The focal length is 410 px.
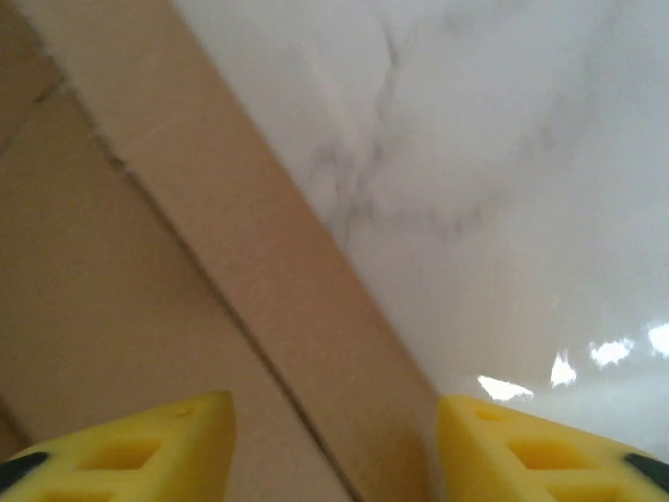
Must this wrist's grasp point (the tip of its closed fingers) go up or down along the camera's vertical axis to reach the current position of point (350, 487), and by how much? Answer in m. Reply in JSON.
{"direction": "down", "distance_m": 0.024}

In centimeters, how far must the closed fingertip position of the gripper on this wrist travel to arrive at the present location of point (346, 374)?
1.1

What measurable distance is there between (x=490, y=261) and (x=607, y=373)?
38 millimetres

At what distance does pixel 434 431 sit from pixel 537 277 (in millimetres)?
46

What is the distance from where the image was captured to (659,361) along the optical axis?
9.2 centimetres

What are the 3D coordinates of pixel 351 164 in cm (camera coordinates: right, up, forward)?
(0.4, 2.2, 10.0)

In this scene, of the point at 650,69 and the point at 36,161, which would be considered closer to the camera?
the point at 650,69

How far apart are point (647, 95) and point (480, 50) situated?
0.033m

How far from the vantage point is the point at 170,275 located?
113 mm

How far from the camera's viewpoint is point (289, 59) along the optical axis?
0.098 metres

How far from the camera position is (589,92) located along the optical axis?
0.269 feet

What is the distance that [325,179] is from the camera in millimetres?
103

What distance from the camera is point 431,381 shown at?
109mm

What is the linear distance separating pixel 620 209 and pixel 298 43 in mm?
80

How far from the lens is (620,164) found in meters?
0.084

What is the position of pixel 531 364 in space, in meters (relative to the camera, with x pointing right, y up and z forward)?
(0.048, -0.027, 0.100)

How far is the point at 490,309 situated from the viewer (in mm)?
100

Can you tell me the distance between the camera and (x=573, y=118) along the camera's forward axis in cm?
8.4

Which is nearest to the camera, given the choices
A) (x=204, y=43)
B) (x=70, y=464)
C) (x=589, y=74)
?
(x=70, y=464)

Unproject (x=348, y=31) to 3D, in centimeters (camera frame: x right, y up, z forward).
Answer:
(0.3, 5.0, 9.2)

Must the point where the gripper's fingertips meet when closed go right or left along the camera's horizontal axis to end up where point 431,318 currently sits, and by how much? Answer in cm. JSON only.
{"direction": "right", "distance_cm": 2.4}

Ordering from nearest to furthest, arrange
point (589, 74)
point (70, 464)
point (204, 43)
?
point (70, 464), point (589, 74), point (204, 43)

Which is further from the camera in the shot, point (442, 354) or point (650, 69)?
point (442, 354)

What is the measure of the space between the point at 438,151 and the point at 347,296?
0.041m

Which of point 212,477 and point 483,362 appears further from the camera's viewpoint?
point 483,362

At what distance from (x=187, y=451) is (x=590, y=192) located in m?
0.093

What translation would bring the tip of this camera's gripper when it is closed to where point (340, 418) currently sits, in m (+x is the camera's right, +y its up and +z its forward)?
(0.001, -0.005, 0.008)
